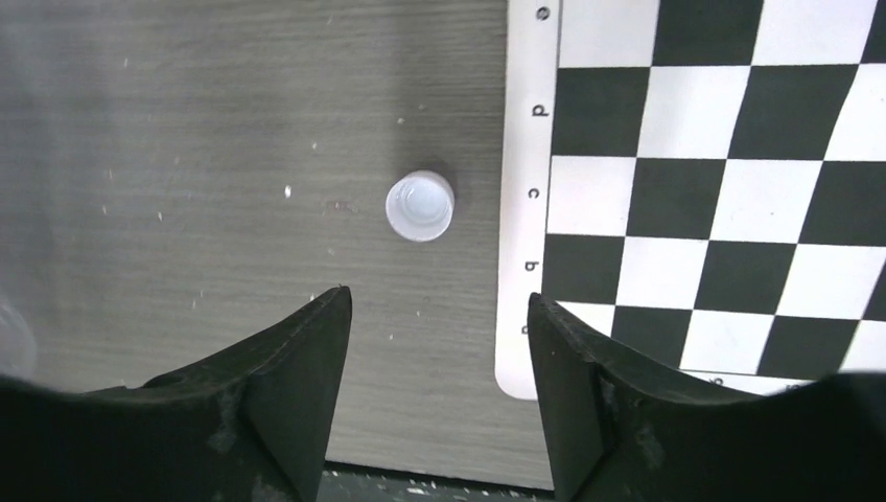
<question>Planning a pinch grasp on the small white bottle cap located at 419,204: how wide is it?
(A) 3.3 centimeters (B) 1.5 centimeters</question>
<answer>(A)</answer>
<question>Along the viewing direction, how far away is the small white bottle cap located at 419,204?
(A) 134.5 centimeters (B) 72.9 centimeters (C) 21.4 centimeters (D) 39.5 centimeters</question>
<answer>(C)</answer>
